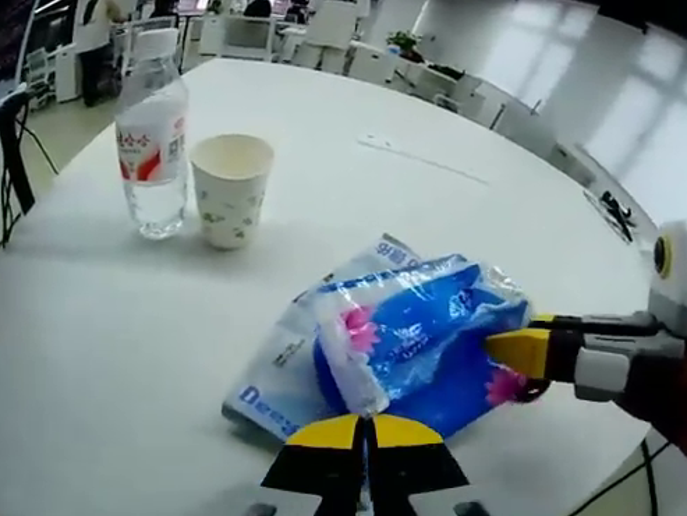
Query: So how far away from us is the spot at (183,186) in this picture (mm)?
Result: 225 millimetres
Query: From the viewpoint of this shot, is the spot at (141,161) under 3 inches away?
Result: no
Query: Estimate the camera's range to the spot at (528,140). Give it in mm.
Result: 1470 millimetres
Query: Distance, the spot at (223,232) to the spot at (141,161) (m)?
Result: 0.092 metres
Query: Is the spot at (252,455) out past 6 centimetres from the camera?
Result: yes
